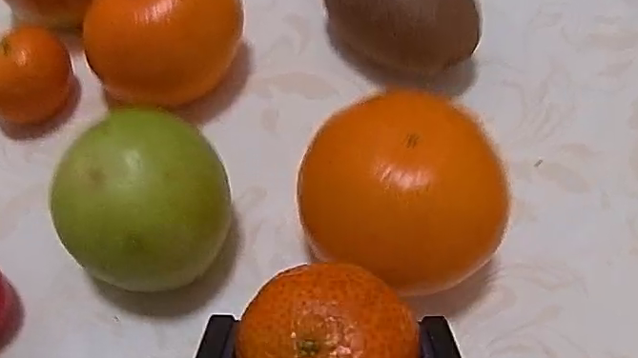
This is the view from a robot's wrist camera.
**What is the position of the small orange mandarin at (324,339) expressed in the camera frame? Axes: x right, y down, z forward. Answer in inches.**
(0.0, 1.0, 3.9)

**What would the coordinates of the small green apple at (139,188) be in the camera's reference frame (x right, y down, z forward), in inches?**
(-1.8, 0.0, 5.6)

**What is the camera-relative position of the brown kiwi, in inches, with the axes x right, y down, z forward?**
(1.2, -2.2, 7.6)

